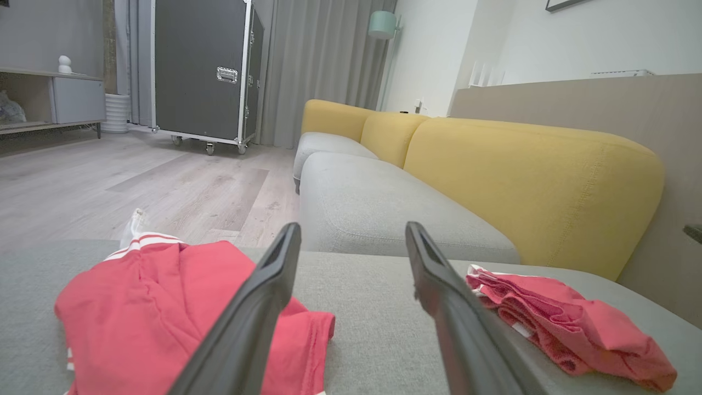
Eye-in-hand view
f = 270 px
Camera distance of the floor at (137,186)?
142.1 centimetres.

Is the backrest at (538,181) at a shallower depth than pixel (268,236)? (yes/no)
yes

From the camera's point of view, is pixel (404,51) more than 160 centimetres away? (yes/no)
yes

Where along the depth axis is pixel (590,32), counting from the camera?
Around 119.1 centimetres.

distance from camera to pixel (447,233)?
Maybe 68.3 centimetres.

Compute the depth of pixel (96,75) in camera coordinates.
Somewhere near 238.5 centimetres.

